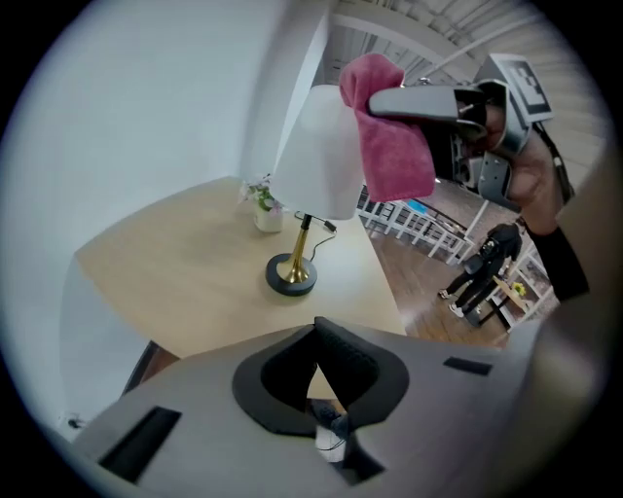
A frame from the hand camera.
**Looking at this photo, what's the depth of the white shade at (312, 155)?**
about 16.8 cm

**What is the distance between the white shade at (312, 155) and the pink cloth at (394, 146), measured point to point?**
about 10.1 cm

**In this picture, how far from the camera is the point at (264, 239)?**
about 46.3 cm

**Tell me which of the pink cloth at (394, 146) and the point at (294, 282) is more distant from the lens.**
the point at (294, 282)

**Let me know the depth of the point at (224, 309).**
about 24.4 cm

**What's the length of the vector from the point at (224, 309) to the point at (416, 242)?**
about 417.4 cm

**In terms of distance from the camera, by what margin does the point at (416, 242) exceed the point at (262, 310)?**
about 303.7 cm

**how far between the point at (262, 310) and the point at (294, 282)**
about 9.4 cm

